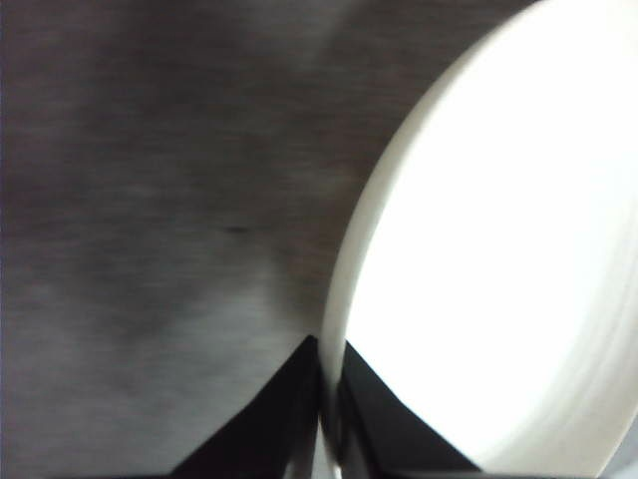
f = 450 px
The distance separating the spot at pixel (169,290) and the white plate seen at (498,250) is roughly 123mm.
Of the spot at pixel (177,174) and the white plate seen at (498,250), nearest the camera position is the spot at pixel (177,174).
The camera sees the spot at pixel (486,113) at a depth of 148mm.
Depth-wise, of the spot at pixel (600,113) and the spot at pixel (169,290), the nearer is the spot at pixel (169,290).
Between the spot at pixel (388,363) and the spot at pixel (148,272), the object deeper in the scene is the spot at pixel (388,363).
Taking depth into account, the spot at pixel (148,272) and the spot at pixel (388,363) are 85mm apart.
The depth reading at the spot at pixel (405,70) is 151mm.
